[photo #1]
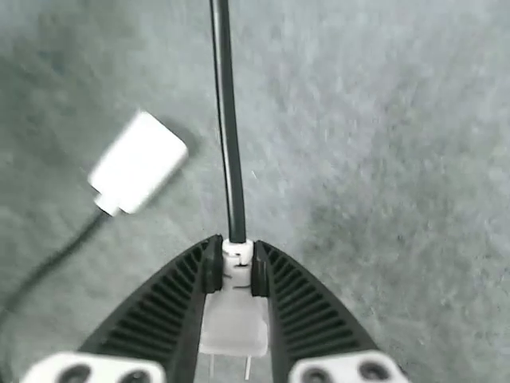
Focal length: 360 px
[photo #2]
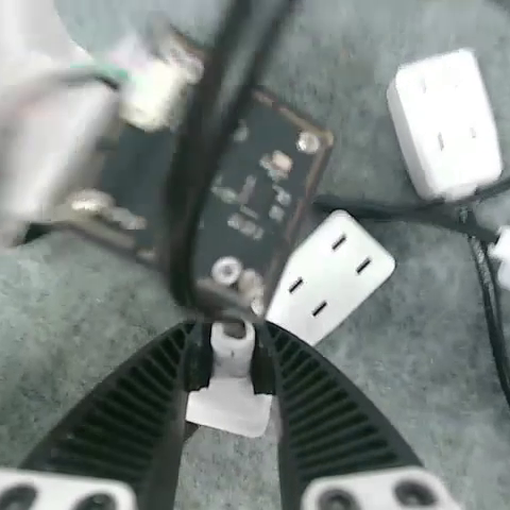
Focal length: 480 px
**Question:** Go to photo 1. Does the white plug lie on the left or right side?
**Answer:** left

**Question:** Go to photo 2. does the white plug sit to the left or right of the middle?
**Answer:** right

